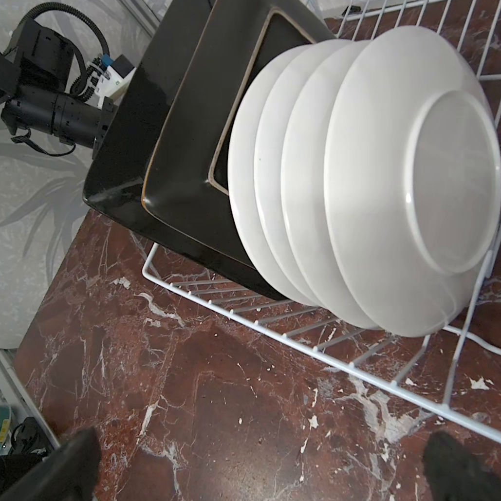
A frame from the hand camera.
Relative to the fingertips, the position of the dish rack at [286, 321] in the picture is higher.
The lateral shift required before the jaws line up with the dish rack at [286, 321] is 1.4 inches to the right.
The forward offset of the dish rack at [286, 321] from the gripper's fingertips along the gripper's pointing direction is 9.2 inches.
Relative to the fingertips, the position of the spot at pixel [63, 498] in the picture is lower.
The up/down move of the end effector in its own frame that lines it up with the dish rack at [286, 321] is 5.3 inches down.
